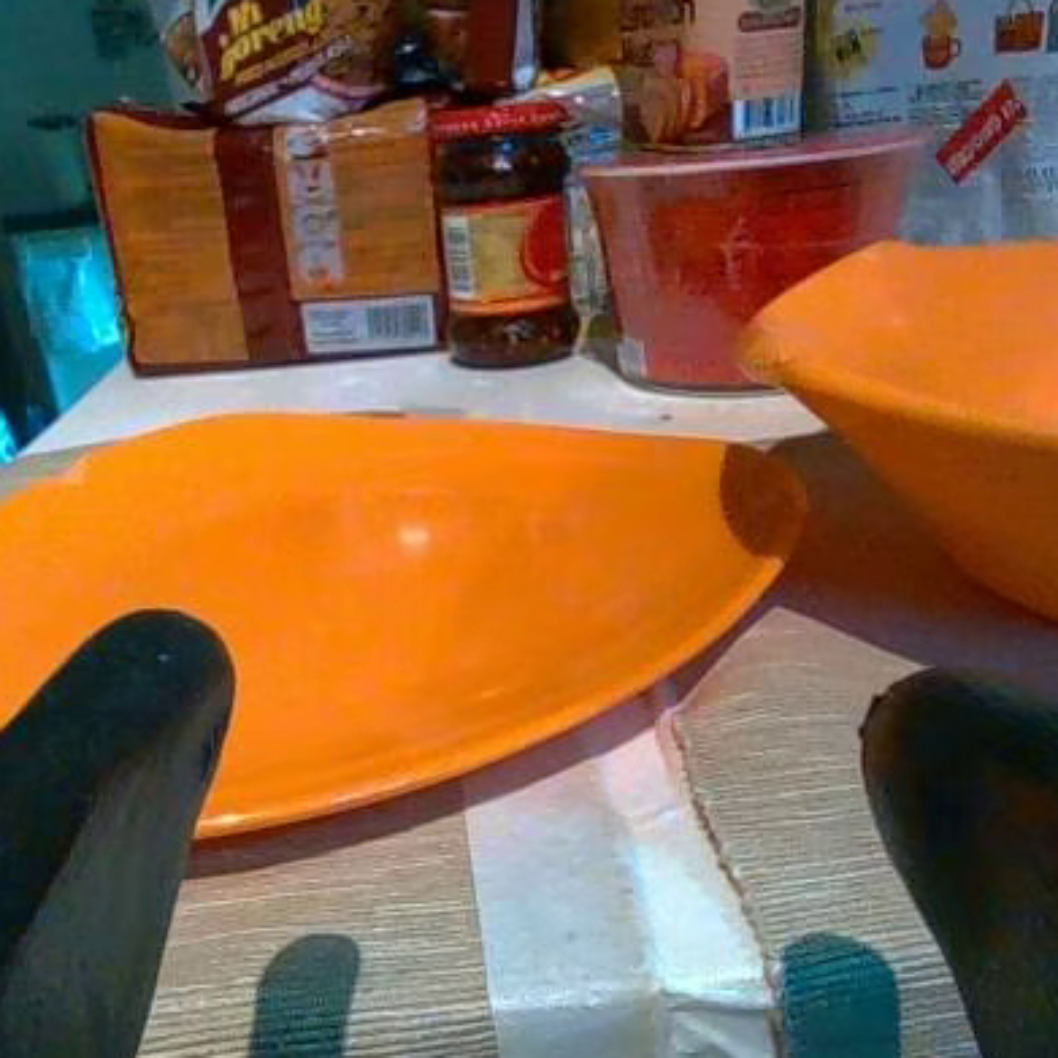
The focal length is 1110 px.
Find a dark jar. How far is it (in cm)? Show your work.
Pixel: (499, 152)
Opposite edges: (496, 105), (516, 364)
Apparent span = √((516 − 496)² + (364 − 105)²) = 260 px
True span ≈ 10.8 cm
Distance = focal length × true span / apparent span = 1110 × 10.8 / 260 = 46.1 cm
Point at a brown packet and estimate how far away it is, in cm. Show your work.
Pixel: (263, 242)
Opposite edges: (258, 128), (279, 359)
Apparent span = √((279 − 258)² + (359 − 128)²) = 232 px
True span ≈ 10.7 cm
Distance = focal length × true span / apparent span = 1110 × 10.7 / 232 = 51.2 cm
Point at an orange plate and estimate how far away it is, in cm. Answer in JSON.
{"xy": [434, 593], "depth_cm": 27.2}
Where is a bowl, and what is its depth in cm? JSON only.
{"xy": [710, 234], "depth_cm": 39.6}
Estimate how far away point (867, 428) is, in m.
0.193
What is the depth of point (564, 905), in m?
0.169
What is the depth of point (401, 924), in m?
0.169
